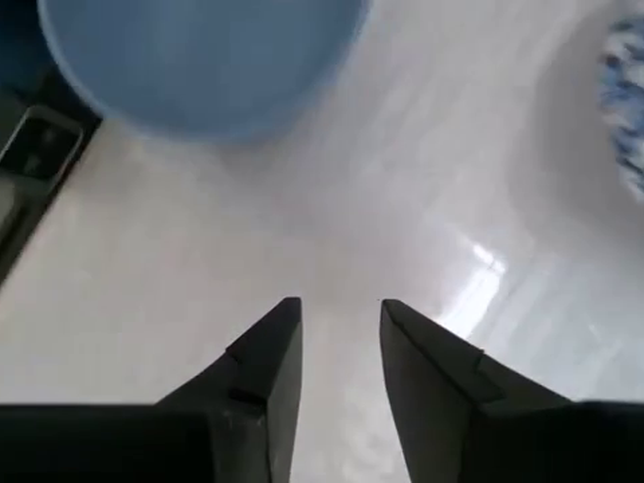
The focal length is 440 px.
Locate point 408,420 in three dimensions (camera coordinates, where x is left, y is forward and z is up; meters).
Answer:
(-0.017, 0.084, -0.035)

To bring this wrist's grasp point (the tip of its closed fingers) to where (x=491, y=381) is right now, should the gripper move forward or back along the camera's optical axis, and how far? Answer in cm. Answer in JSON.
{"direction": "back", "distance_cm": 4.5}

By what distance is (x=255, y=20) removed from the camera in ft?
0.808

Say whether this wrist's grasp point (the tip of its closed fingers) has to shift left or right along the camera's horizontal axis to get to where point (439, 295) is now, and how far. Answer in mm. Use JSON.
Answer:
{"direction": "right", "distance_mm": 65}

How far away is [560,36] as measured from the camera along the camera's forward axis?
0.832 ft

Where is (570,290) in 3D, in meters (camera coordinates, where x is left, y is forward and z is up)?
(-0.144, 0.258, -0.028)

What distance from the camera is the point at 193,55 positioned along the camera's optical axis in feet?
0.826

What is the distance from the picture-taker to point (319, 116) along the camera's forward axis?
0.872ft

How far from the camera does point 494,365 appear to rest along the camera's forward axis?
0.069m

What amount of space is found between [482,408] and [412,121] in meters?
0.224

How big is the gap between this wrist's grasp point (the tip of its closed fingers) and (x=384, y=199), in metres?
0.163

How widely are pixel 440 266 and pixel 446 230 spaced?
0.071ft

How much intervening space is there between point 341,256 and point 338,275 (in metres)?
0.012

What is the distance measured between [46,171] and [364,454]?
258 millimetres

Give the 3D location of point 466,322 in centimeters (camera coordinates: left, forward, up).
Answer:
(-8.6, 26.2, -4.8)

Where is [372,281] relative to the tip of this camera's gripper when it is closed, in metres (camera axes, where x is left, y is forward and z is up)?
(-0.026, 0.156, -0.005)

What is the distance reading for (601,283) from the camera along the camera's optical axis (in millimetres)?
256

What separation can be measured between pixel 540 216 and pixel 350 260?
0.366 ft

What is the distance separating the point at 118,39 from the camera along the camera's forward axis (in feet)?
0.750

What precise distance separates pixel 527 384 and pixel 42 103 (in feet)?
0.856

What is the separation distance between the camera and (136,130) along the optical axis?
0.190 metres

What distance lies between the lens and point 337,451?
0.265m
